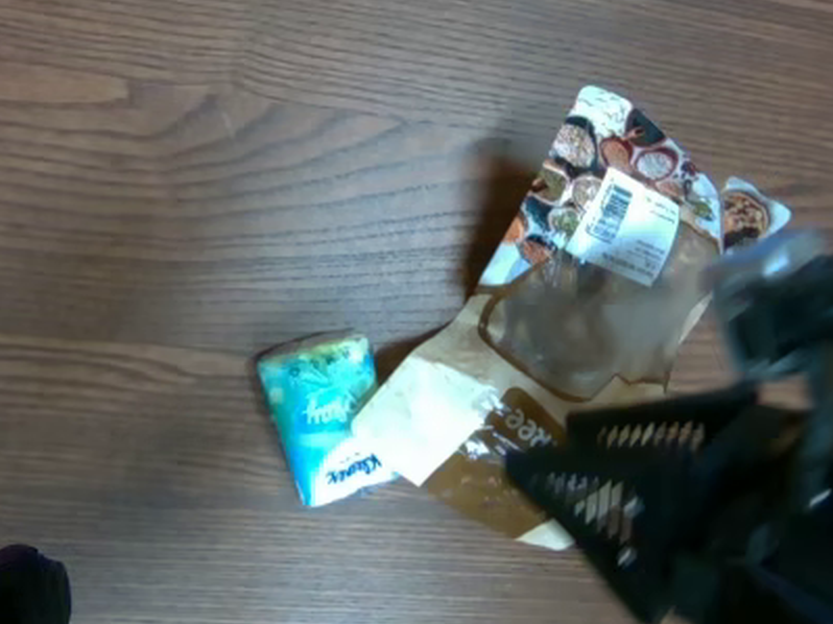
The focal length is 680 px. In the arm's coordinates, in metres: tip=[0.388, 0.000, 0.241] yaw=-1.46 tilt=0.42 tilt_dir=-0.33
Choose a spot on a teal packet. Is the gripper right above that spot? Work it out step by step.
Teal packet: at (316, 370)
Spot straight below the gripper: (289, 387)
Offset right in the image ≈ 0.012 m
Offset up in the image ≈ 0.008 m
Image right, in the arm's axes = (cos(yaw), sin(yaw)) = (cos(-1.46), sin(-1.46)) = (0.111, -0.994)
Image up, in the arm's axes = (-sin(yaw), cos(yaw)) = (0.994, 0.111)
Move = offset right × image right + offset up × image up = 0.012 × (0.111, -0.994) + 0.008 × (0.994, 0.111) = (0.009, -0.011) m
Goal = tip + move = (0.388, 0.000) + (0.009, -0.011) = (0.397, -0.011) m
Distance to move = √(0.009² + (-0.011)²) = 0.014 m
Lined up (within 0.02 m)? 0.014 < 0.02, so yes
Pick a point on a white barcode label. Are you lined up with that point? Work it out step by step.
White barcode label: at (621, 241)
Spot straight below the gripper: (289, 387)
Offset right in the image ≈ 0.141 m
Offset up in the image ≈ 0.067 m
Image right, in the arm's axes = (cos(yaw), sin(yaw)) = (cos(-1.46), sin(-1.46)) = (0.111, -0.994)
Image up, in the arm's axes = (-sin(yaw), cos(yaw)) = (0.994, 0.111)
Move = offset right × image right + offset up × image up = 0.141 × (0.111, -0.994) + 0.067 × (0.994, 0.111) = (0.082, -0.133) m
Goal = tip + move = (0.388, 0.000) + (0.082, -0.133) = (0.470, -0.133) m
Distance to move = √(0.082² + (-0.133)²) = 0.156 m
Lined up (within 0.02 m)? 0.156 ≥ 0.02, so no
